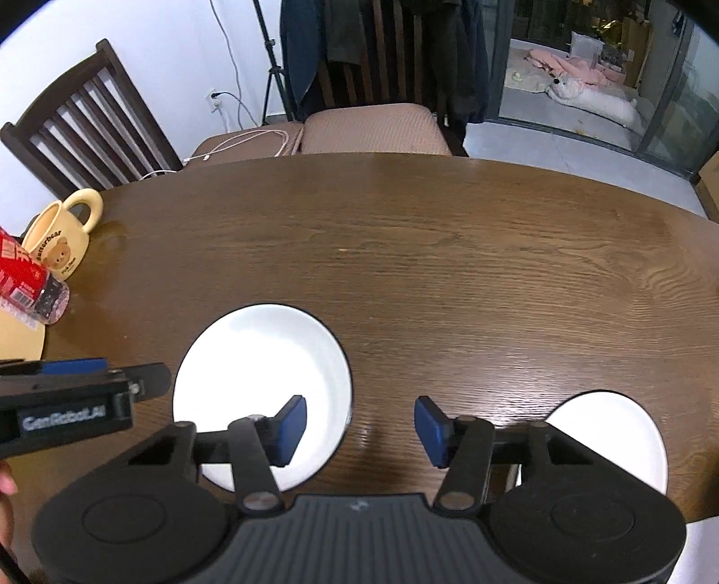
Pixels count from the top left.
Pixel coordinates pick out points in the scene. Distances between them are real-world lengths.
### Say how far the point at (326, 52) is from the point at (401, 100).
268 millimeters

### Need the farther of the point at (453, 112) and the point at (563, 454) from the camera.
the point at (453, 112)

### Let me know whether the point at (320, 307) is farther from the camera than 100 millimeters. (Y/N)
Y

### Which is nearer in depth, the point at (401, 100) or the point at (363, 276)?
the point at (363, 276)

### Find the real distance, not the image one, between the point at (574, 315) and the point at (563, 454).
213 millimeters

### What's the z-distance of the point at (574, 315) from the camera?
242 millimeters

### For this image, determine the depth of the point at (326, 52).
669 millimeters

